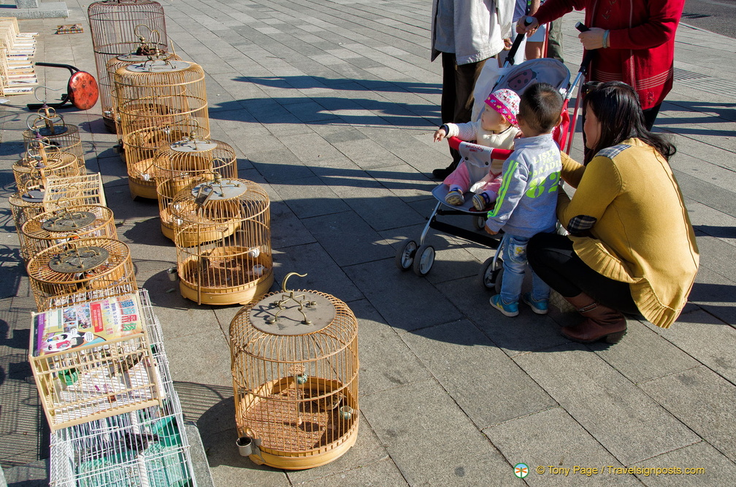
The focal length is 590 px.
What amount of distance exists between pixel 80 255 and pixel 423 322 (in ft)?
7.74

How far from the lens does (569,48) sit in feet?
41.0

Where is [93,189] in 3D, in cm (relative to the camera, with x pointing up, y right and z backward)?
(43, -217, -471)

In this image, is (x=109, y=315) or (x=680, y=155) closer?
(x=109, y=315)

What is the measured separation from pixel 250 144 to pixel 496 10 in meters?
3.31

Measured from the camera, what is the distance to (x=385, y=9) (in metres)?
16.5

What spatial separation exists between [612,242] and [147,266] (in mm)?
3585

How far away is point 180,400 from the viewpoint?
3574mm

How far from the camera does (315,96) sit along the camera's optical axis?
9242 millimetres

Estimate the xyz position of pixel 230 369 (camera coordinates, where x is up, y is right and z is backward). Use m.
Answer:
(-0.81, -0.89, -3.84)

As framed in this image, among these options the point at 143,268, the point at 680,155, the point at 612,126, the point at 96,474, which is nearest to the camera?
the point at 96,474

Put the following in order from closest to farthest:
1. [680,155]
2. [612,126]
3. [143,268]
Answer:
[612,126], [143,268], [680,155]

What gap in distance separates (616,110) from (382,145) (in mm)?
4030

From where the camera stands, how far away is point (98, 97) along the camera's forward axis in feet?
28.8

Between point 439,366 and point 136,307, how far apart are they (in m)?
1.90

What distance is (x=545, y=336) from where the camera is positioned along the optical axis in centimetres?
414

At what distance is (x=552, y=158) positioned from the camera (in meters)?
3.94

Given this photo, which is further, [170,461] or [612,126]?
[612,126]

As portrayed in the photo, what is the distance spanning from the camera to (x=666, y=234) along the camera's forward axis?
3.53m

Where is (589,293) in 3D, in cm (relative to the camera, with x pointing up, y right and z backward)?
(-32, 142, -380)

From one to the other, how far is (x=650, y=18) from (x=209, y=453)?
162 inches

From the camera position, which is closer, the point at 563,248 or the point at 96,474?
the point at 96,474

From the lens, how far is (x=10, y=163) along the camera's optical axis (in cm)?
684
